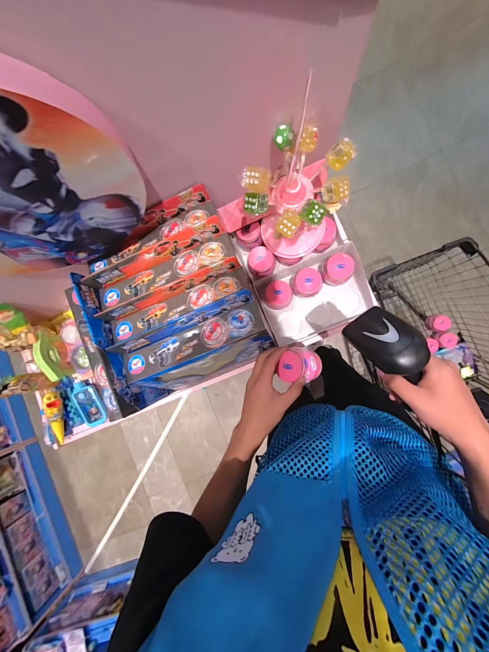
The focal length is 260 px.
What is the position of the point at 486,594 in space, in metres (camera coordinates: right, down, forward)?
(0.177, 0.195, 0.188)

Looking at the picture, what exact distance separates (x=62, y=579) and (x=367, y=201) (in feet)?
9.50

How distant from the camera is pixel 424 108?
1487 mm

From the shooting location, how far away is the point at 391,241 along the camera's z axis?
4.820ft

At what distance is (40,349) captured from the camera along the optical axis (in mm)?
553

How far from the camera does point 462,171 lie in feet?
4.70

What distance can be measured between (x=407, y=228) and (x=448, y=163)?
1.346 feet

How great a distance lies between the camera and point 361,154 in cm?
148.0

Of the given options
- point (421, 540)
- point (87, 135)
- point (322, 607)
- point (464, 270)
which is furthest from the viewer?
point (464, 270)

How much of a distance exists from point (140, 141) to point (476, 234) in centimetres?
179.5

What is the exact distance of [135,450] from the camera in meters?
1.63

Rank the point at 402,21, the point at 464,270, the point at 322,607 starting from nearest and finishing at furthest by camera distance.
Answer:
the point at 322,607, the point at 464,270, the point at 402,21

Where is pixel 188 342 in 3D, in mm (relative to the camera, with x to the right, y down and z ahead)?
(-101, 30, 461)

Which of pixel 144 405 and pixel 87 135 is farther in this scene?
pixel 144 405

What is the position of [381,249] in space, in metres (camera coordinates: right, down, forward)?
(0.779, -0.434, 1.470)

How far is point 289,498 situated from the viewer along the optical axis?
30.0 cm

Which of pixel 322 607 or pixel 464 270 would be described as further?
pixel 464 270

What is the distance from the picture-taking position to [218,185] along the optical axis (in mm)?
457

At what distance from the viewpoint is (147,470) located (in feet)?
5.37

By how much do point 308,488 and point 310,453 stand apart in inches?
2.00

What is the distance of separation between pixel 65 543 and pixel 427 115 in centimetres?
344.0

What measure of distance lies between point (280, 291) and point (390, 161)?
145.6 cm

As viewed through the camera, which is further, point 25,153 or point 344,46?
point 344,46
